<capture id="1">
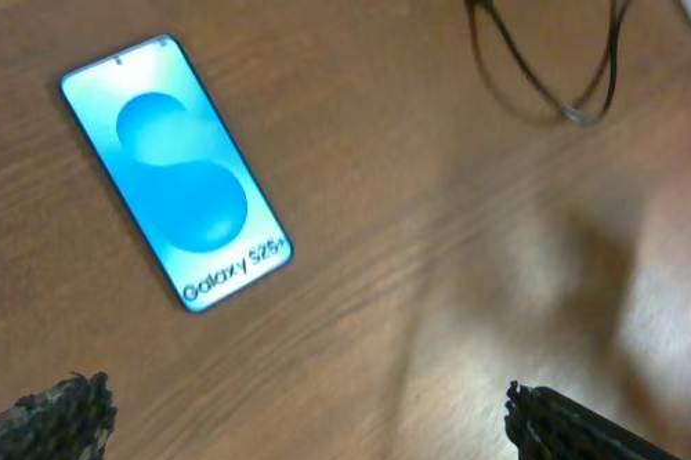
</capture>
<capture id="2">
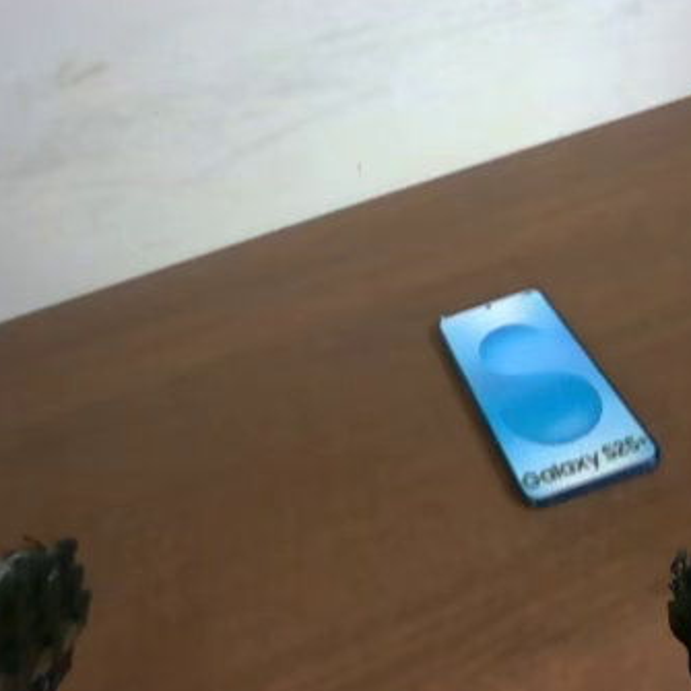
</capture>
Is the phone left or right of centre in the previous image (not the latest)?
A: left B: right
A: left
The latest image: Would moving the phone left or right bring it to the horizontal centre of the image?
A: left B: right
A: left
